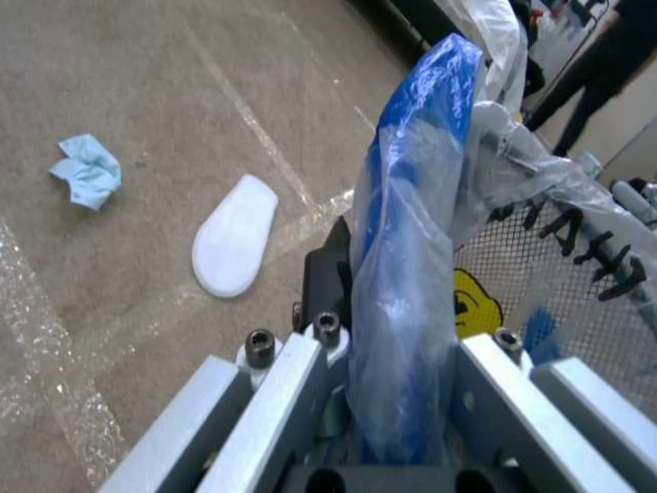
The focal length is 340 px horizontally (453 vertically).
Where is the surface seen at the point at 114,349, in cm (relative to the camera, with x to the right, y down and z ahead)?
(-26.6, 9.7, 40.9)

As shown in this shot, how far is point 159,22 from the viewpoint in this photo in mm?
834

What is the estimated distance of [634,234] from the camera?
168 millimetres

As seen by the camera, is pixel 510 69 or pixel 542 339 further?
pixel 510 69

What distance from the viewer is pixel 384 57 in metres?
1.96

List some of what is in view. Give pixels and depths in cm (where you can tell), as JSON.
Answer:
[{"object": "blue tissue", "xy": [86, 170], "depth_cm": 48.3}, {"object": "clear blue-edged bag", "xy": [410, 226]}]

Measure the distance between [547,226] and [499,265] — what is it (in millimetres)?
29

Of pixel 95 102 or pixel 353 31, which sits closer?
pixel 95 102

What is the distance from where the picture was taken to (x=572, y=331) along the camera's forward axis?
0.624 feet

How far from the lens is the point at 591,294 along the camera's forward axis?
0.18 meters

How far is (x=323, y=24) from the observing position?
5.352 feet

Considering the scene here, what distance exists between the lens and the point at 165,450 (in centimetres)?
6.6

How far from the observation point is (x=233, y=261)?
0.57 meters

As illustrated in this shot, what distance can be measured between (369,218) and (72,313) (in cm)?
45.0

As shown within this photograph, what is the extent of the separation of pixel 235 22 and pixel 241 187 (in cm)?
61.8

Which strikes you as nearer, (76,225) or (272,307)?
(76,225)

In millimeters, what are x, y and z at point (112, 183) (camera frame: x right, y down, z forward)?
(-325, -69, 496)

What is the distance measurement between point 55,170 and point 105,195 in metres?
0.07
